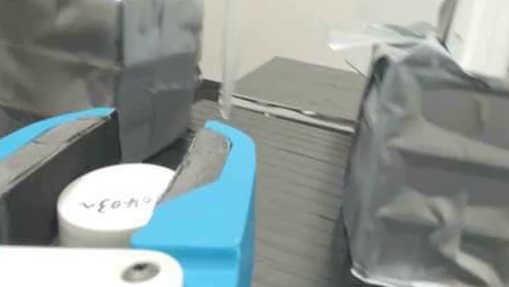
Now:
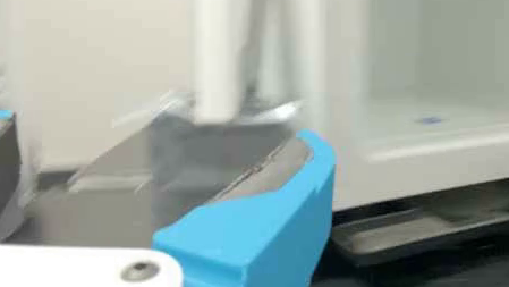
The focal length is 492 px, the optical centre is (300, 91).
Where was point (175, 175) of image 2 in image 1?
[411, 129]
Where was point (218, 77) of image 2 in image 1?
[501, 17]
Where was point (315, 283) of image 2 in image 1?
out of view
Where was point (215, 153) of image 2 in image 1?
[469, 115]
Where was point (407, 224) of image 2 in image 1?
out of view
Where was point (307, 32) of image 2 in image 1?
out of view
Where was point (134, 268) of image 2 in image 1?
on the gripper
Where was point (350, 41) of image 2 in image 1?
out of view
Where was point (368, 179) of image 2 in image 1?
out of view
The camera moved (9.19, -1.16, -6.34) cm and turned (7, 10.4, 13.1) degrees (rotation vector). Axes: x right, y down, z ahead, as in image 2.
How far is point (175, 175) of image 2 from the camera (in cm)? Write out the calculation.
Same point in image 1: (411, 129)
Lens distortion: small
Without the rotation = (411, 129) rotated by (-7, -10.4, -13.1) degrees = (334, 172)
Disparity in x = 334 − 175 = 159 px
Pixels from centre = 334 − 300 = 34 px
Depth = (focal length × move right − pixels from centre × move ahead) / disparity = (492 × 9.19 − 34 × (-6.34)) / 159 = (4521.48 − (-215.56)) / 159 = 4737.04 / 159 = 29.8 cm
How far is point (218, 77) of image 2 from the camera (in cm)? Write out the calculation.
Same point in image 1: (501, 17)
Lens distortion: small
Without the rotation = (501, 17) rotated by (-7, -10.4, -13.1) degrees = (388, 49)
Disparity in x = 388 − 218 = 170 px
Pixels from centre = 388 − 300 = 88 px
Depth = (focal length × move right − pixels from centre × move ahead) / disparity = (492 × 9.19 − 88 × (-6.34)) / 170 = (4521.48 − (-557.92)) / 170 = 5079.4 / 170 = 29.9 cm
